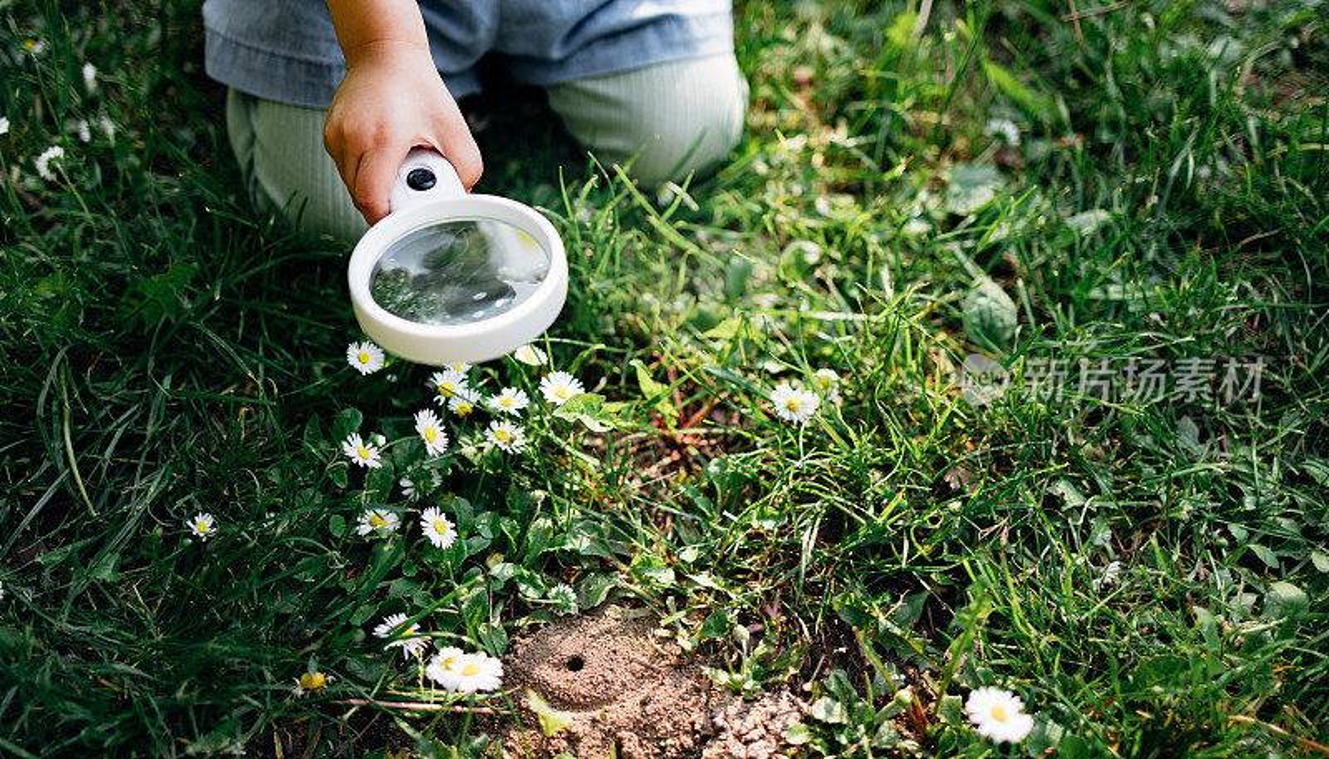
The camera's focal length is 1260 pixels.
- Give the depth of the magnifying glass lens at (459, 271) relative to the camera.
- 0.518 m.
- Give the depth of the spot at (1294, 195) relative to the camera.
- 0.654 m.
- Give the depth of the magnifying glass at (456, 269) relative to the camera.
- 0.518 m.
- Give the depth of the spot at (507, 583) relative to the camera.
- 0.543 m.
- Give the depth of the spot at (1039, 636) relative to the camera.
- 0.516 m.
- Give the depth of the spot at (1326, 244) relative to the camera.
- 0.630 m.
